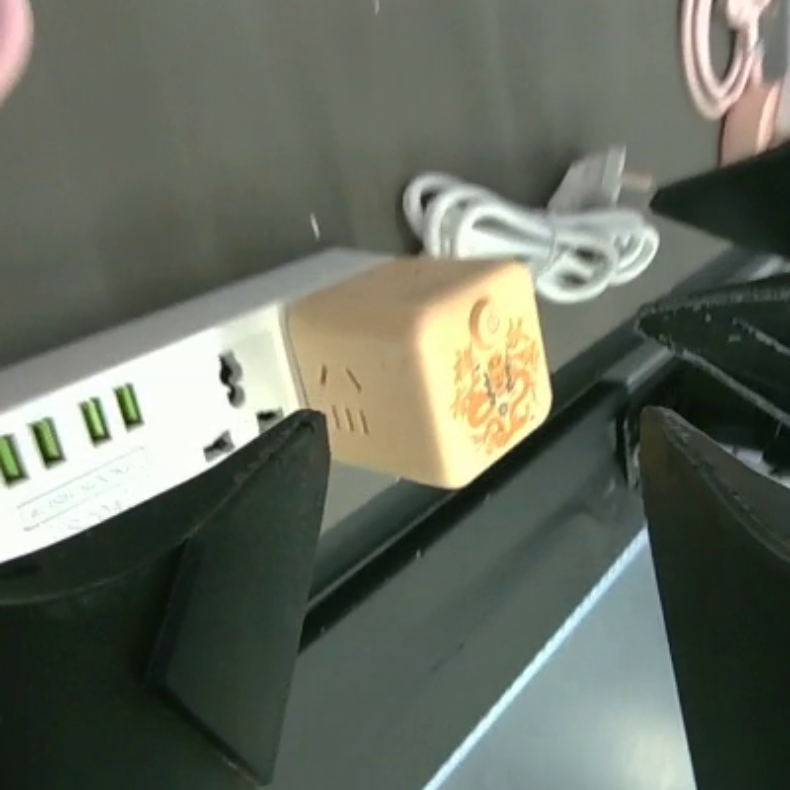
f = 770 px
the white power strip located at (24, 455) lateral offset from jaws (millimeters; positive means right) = -111
